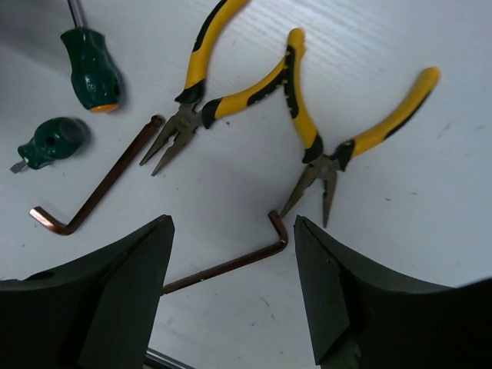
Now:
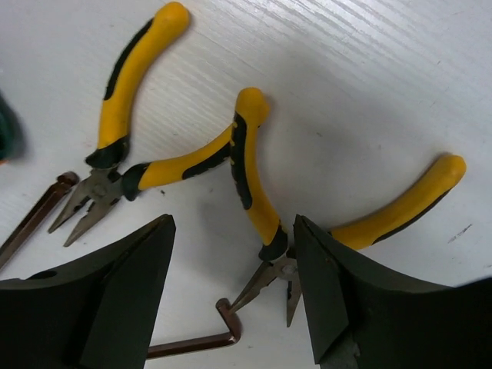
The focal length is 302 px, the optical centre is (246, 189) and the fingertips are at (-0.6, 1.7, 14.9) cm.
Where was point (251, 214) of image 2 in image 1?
[297, 121]
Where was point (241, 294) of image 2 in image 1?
[290, 197]
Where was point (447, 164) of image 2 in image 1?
[428, 74]
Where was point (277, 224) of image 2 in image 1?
[315, 130]
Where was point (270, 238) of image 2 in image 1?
[310, 142]
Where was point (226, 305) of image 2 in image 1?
[276, 215]
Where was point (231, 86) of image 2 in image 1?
[279, 35]
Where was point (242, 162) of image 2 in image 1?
[292, 81]
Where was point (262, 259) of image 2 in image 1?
[304, 163]
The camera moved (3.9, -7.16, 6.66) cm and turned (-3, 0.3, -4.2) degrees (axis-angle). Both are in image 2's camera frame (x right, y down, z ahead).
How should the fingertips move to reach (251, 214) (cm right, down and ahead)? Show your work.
Match in image 1: (297, 121)
Lens distortion: small
Without the rotation = (297, 121) rotated by (3, -0.3, 4.2) degrees = (302, 108)
Parallax in y = 108 - 214 = -106 px
Pixels from centre = 108 - 189 = -81 px
Depth = (focal length × move down - pixels from centre × move ahead) / parallax = (302 × (-7.16) - (-81) × 6.66) / (-106) = (-2162.32 - (-539.46)) / (-106) = -1622.86 / (-106) = 15.3 cm
Right of the camera = (x - centre x) × depth / focal length = (251 - 246) × 15.3 / 302 = 0.3 cm
Down from the camera = (y - centre y) × depth / focal length = (214 - 189) × 15.3 / 302 = 1.3 cm
From the fingertips = (right, down, depth) - fingertips = (0.3, 1.3, 15.3) - (-0.6, 1.7, 14.9) = (0.9, -0.4, 0.4) cm
Between the fingers? maybe
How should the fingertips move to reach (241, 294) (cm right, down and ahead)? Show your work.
Match in image 1: (290, 197)
Lens distortion: small
Without the rotation = (290, 197) rotated by (3, -0.3, 4.2) degrees = (288, 184)
Parallax in y = 184 - 294 = -110 px
Pixels from centre = 184 - 189 = -5 px
Depth = (focal length × move down - pixels from centre × move ahead) / parallax = (302 × (-7.16) - (-5) × 6.66) / (-110) = (-2162.32 - (-33.3)) / (-110) = -2129.02 / (-110) = 19.4 cm
Right of the camera = (x - centre x) × depth / focal length = (241 - 246) × 19.4 / 302 = -0.3 cm
Down from the camera = (y - centre y) × depth / focal length = (294 - 189) × 19.4 / 302 = 6.7 cm
From the fingertips = (right, down, depth) - fingertips = (-0.3, 6.7, 19.4) - (-0.6, 1.7, 14.9) = (0.3, 5.0, 4.5) cm
Between the fingers? no
